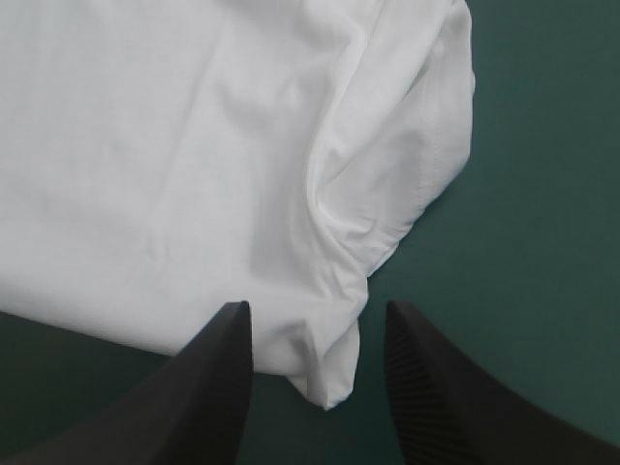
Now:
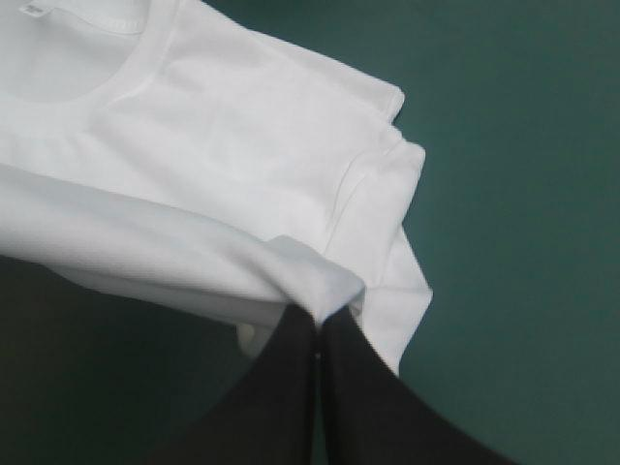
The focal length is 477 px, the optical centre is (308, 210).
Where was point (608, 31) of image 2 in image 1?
out of view
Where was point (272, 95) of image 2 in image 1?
out of view
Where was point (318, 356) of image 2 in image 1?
on the gripper
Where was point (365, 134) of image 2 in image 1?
out of view
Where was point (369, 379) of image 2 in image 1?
on the gripper
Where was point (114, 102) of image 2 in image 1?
out of view
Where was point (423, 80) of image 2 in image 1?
out of view
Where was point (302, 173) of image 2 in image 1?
out of view
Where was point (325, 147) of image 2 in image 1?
out of view
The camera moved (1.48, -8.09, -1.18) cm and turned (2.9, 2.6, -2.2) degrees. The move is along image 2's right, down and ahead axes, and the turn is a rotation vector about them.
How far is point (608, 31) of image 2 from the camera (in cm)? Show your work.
Same point in image 1: out of view, so can't triangulate
Depth by eye ≈ 31.5 cm
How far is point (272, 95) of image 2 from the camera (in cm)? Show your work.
Same point in image 1: out of view, so can't triangulate
Depth by eye ≈ 29.8 cm
